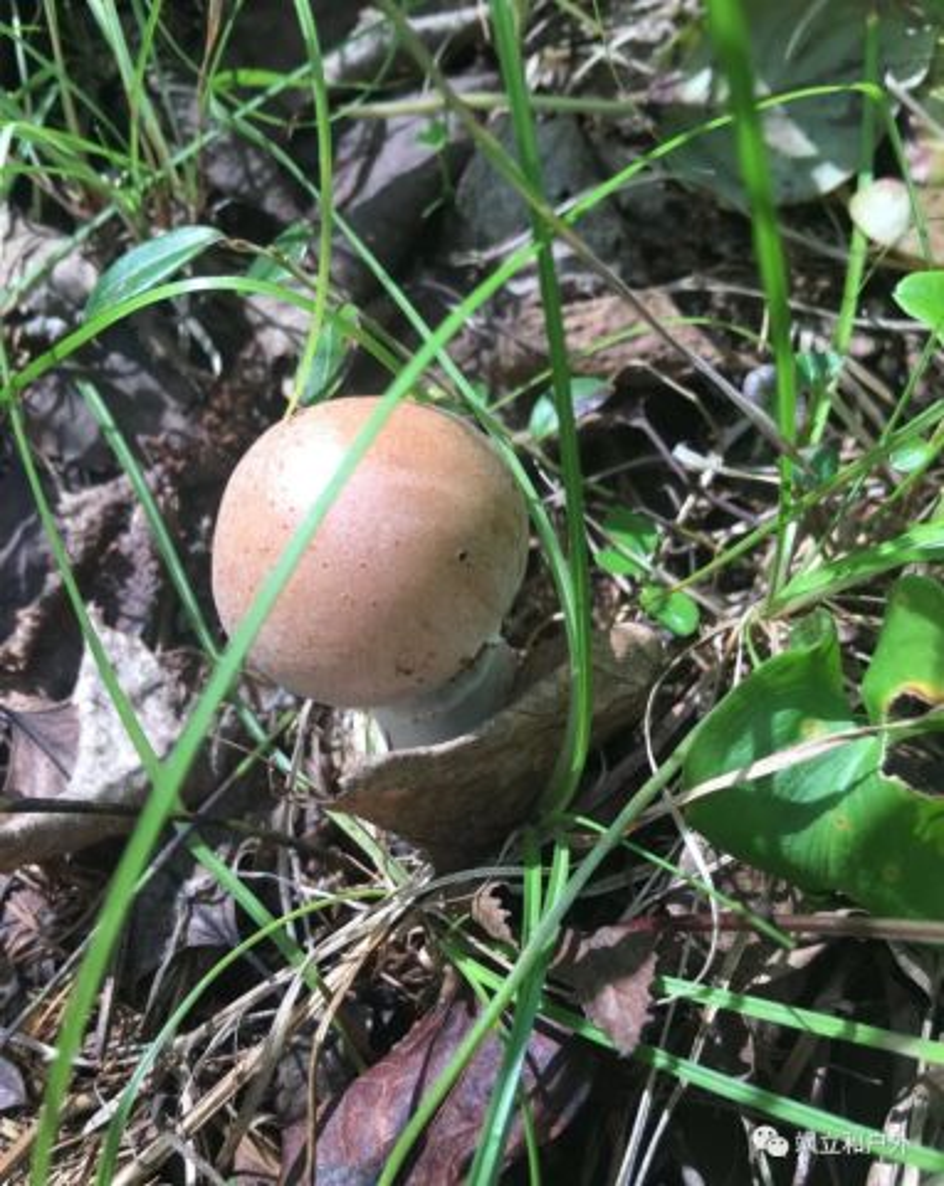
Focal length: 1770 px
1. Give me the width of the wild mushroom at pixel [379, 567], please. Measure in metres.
~0.050 metres
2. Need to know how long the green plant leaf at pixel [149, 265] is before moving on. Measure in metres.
~0.025 metres
